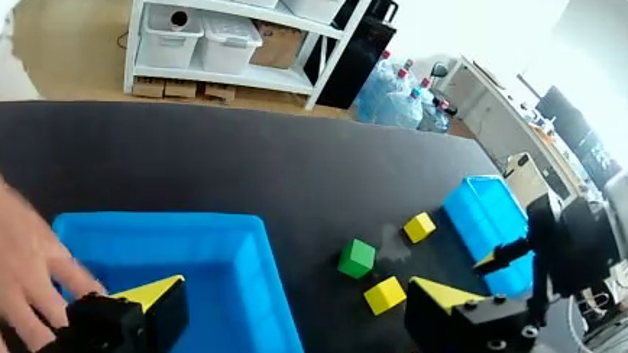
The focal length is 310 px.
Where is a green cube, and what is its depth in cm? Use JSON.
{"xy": [358, 258], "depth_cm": 31.8}
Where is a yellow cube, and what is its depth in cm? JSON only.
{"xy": [387, 294], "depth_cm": 29.8}
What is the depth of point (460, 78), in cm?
286.2
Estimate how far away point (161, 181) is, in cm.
31.2
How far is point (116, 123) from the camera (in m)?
0.335
